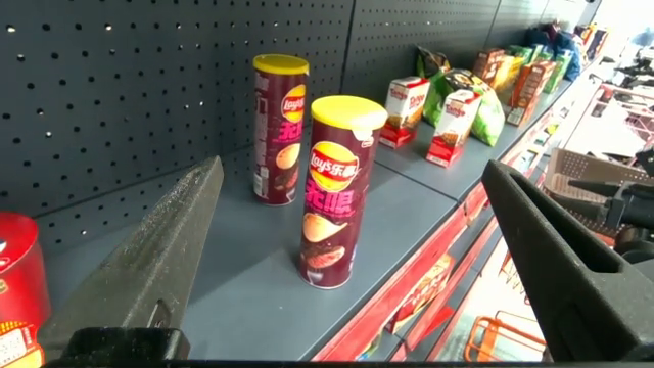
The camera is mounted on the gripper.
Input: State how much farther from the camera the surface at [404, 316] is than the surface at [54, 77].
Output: 478 mm
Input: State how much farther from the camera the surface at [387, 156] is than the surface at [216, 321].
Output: 380 mm
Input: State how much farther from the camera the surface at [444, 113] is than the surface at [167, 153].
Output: 233 mm
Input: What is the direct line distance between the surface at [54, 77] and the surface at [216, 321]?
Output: 307 mm
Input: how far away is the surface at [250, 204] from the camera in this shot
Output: 507 mm
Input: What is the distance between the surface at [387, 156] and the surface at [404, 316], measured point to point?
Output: 400 mm
